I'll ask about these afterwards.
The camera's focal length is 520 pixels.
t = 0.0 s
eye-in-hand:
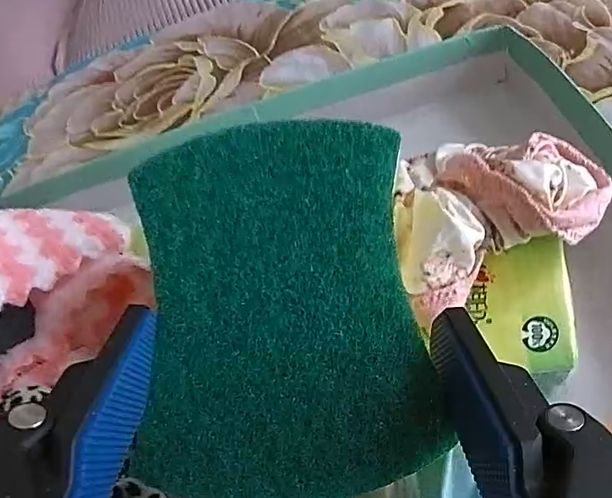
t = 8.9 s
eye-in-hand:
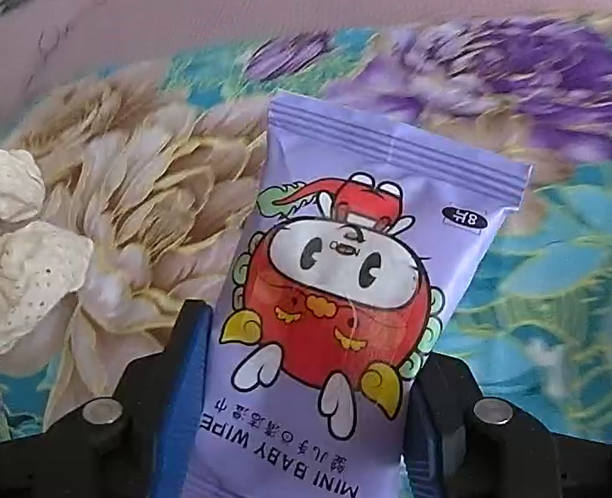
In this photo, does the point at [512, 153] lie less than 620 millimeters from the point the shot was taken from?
Yes.

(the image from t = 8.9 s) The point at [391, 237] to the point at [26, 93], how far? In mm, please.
Just about 726 millimeters.

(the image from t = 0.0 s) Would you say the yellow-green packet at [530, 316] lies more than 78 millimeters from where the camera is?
Yes.

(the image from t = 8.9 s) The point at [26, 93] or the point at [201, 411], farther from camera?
The point at [26, 93].

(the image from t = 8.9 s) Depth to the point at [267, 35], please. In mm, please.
About 432 millimeters.

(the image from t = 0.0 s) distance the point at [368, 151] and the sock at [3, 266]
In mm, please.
Close to 118 millimeters.

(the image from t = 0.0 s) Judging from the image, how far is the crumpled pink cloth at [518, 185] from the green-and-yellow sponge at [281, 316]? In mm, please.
73 millimeters

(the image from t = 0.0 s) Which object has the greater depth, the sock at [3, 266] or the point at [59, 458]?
It would be the sock at [3, 266].

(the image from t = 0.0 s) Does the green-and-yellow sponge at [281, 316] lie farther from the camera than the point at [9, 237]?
No.

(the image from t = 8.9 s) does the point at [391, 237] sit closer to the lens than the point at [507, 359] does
Yes.

